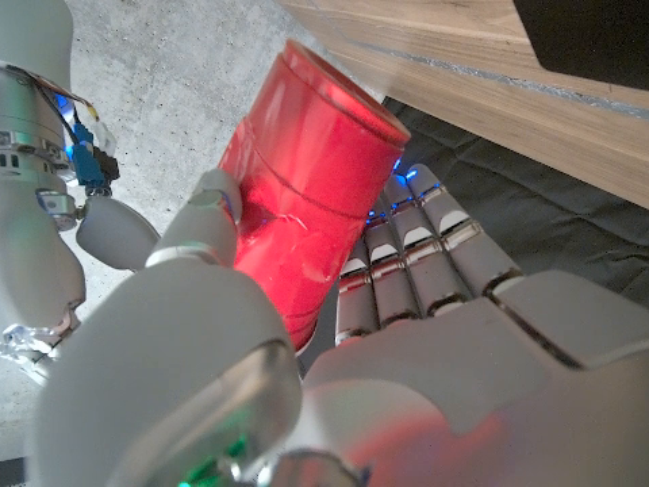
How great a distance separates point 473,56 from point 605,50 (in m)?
0.30

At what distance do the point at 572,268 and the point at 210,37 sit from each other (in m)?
0.91

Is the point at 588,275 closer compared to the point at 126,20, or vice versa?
the point at 588,275

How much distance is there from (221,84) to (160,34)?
0.481 feet

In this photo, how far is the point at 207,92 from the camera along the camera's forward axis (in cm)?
82.2

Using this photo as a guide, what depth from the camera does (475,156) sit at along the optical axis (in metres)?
0.66

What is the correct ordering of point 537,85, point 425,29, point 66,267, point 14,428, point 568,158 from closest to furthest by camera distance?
point 66,267 < point 537,85 < point 425,29 < point 568,158 < point 14,428

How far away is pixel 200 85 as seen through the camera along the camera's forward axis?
0.81 meters

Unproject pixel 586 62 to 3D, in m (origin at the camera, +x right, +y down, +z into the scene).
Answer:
(0.122, -0.077, 0.129)

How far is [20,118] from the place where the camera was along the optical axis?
0.741 ft

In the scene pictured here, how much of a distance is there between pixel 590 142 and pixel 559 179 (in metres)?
0.19

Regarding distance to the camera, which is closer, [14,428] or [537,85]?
[537,85]

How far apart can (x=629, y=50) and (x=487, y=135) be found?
58.5 cm

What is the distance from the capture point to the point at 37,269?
0.20m

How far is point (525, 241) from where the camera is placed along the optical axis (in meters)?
0.55

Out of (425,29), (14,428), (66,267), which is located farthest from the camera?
(14,428)

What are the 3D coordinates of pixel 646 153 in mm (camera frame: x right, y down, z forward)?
(363, -93, 303)

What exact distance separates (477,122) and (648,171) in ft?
0.99

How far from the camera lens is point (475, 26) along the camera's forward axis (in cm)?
31.7

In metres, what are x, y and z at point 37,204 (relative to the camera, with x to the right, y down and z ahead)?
(-0.181, -0.022, 0.214)

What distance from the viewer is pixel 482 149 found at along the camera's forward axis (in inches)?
25.79

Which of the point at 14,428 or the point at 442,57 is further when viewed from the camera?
the point at 14,428

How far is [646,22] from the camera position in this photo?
9.5 cm
